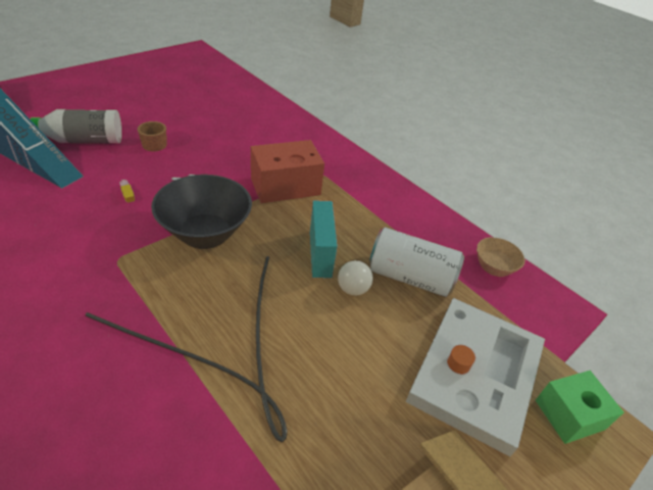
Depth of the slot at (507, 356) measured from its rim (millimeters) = 21
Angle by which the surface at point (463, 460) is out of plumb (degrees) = 54
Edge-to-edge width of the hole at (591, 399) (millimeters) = 23
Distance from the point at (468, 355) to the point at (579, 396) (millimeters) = 127
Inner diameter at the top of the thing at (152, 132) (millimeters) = 42
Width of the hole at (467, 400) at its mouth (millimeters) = 27
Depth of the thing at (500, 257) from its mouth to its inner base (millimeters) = 19
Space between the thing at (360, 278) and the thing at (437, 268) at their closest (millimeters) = 7
